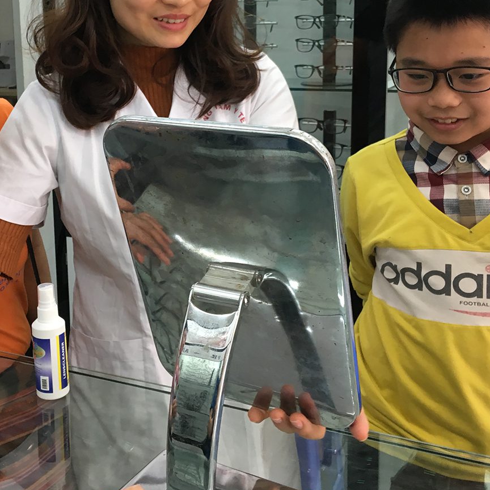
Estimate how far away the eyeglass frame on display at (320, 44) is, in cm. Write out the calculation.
Edge pixels: (295, 44), (353, 44)
Actual size ≈ 18.6 cm
Size in the image = 353 - 295 = 58 px
Focal length ≈ 680 px
Distance = focal length × actual size / size in the image = 680 × 18.6 / 58 = 218.1 cm
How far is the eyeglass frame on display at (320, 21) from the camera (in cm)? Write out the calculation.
Edge pixels: (295, 22), (353, 21)
Actual size ≈ 18.9 cm
Size in the image = √((353 - 295)² + (22 - 21)²) = 58 px
Distance = focal length × actual size / size in the image = 680 × 18.9 / 58 = 221.6 cm
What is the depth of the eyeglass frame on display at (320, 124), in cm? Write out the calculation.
Edge pixels: (298, 122), (349, 122)
Actual size ≈ 16.3 cm
Size in the image = 349 - 298 = 51 px
Distance = focal length × actual size / size in the image = 680 × 16.3 / 51 = 217.3 cm
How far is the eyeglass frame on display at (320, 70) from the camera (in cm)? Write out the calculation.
Edge pixels: (295, 71), (352, 71)
Actual size ≈ 18.5 cm
Size in the image = 352 - 295 = 57 px
Distance = focal length × actual size / size in the image = 680 × 18.5 / 57 = 220.7 cm
